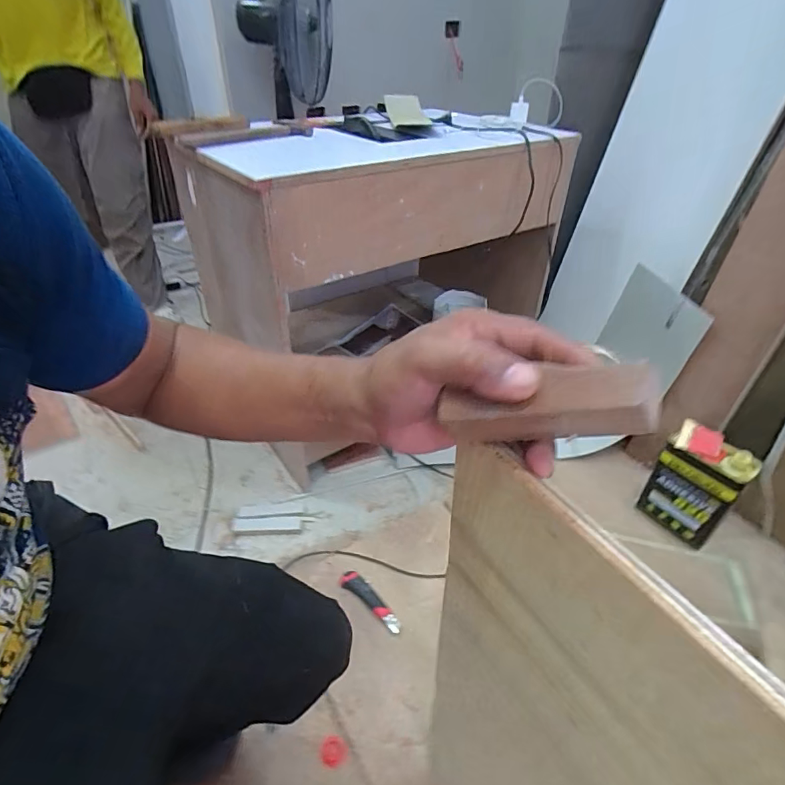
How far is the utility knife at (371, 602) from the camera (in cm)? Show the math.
Edges: (342, 574), (400, 628)
Actual span across the line of sight ≈ 16.9 cm
Span in the image = √((400 - 342)² + (628 - 574)²) = 79 px
Focal length ≈ 470 px
Depth = focal length · actual span / span in the image = 470 · 16.9 / 79 = 100.5 cm
